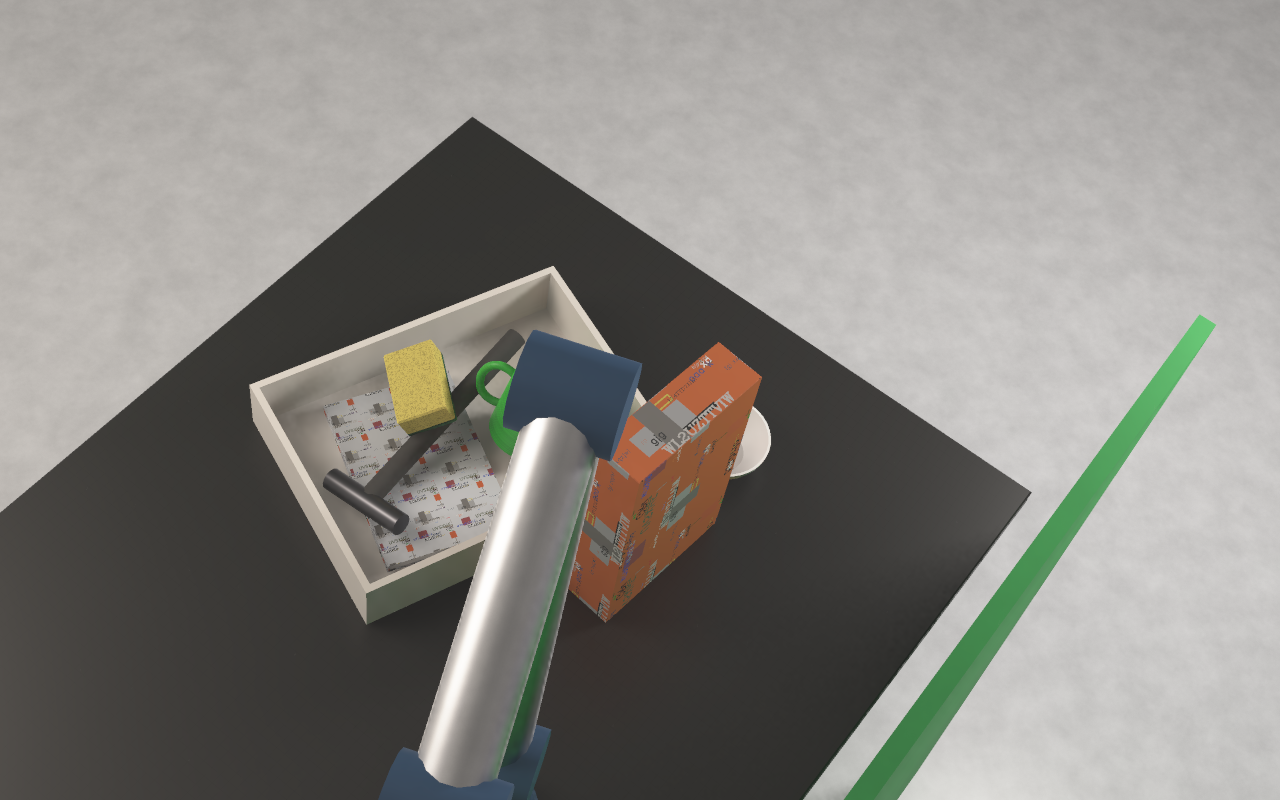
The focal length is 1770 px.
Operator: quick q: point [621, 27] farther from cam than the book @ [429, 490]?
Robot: yes
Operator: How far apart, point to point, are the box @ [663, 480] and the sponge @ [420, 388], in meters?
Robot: 0.36
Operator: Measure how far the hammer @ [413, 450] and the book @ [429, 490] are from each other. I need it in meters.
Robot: 0.05
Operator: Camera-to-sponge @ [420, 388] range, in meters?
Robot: 2.02
